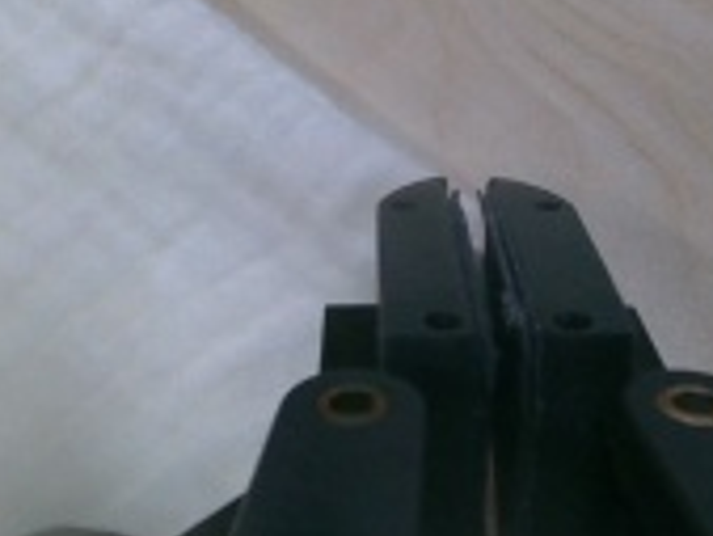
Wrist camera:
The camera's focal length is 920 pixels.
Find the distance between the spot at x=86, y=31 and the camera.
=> Depth: 5.8 in.
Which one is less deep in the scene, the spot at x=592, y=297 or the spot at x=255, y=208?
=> It looks like the spot at x=592, y=297 is nearer.
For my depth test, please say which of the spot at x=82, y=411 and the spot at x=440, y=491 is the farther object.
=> My answer is the spot at x=82, y=411.
